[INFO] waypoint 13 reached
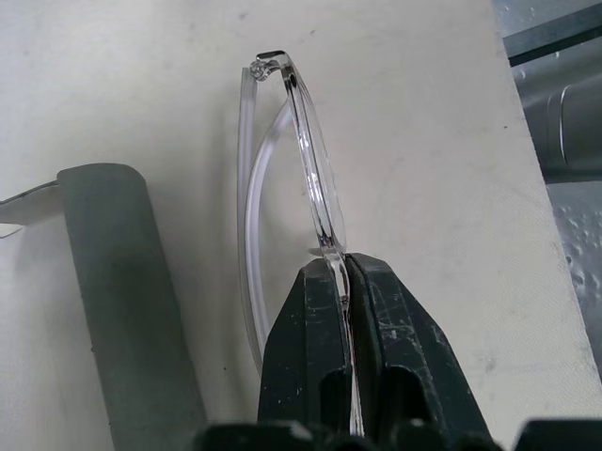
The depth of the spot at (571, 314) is 11.4cm.
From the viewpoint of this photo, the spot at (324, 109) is 13.0cm away.
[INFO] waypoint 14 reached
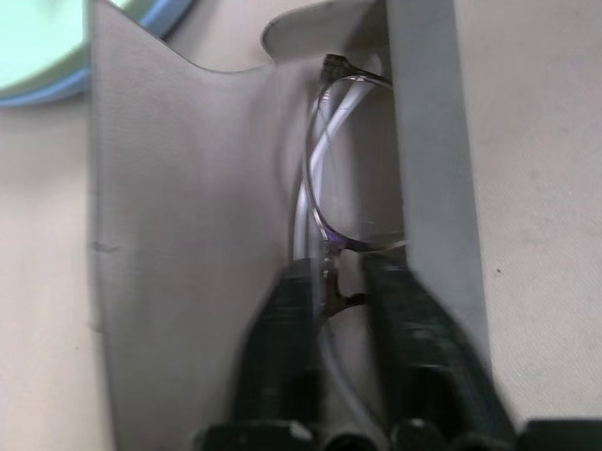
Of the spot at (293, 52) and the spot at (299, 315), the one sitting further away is the spot at (293, 52).
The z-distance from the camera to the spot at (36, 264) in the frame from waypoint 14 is 16.5cm.
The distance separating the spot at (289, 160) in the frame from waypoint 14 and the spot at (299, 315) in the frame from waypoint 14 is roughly 6.3cm.
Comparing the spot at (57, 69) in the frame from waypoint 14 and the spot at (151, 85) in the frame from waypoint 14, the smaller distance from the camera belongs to the spot at (151, 85) in the frame from waypoint 14.
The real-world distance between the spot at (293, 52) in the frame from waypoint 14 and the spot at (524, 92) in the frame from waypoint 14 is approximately 7.2cm.
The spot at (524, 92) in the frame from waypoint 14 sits 10.9cm from the camera.
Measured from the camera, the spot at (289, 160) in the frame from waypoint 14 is 12.3cm away.
